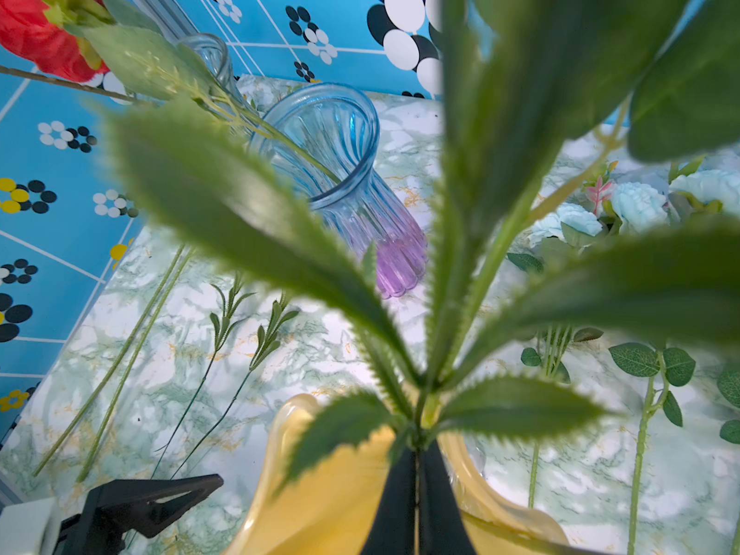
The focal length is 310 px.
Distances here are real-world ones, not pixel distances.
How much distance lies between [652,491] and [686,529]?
0.109 ft

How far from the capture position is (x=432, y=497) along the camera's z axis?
0.220ft

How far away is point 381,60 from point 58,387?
2.128 ft

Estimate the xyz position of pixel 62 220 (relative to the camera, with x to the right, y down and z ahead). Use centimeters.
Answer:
(-48.3, -8.5, 55.6)

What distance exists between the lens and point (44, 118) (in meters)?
0.513

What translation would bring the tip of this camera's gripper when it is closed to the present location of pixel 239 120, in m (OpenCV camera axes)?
(-0.101, -0.150, 0.129)

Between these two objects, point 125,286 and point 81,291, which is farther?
point 81,291

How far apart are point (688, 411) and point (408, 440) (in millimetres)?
358

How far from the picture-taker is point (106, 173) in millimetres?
581

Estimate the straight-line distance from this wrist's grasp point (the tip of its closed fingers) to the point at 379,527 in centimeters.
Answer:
3.3

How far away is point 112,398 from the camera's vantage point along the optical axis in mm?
470

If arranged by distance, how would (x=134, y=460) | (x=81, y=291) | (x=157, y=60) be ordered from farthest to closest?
1. (x=81, y=291)
2. (x=134, y=460)
3. (x=157, y=60)

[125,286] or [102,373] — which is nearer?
[102,373]

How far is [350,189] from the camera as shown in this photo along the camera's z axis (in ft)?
0.686

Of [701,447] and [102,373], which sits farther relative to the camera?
[102,373]

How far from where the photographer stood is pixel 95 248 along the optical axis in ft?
1.951

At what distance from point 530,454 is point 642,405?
0.121 metres

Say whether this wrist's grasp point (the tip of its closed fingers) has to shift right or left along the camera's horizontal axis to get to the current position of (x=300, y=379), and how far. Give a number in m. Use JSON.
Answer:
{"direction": "left", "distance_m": 0.095}

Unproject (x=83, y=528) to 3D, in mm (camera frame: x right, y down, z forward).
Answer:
(-209, 173, 261)

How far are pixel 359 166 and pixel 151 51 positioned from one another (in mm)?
139

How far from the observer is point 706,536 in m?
0.240

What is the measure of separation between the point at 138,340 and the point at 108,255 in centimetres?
21.7

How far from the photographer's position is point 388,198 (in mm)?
284

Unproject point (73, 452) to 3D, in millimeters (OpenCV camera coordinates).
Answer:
(-381, 212, 459)

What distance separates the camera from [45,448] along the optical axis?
18.71 inches

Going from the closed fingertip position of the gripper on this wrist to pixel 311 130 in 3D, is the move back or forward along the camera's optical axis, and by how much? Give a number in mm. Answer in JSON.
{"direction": "forward", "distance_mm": 153}

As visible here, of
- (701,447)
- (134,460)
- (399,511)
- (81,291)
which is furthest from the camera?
(81,291)
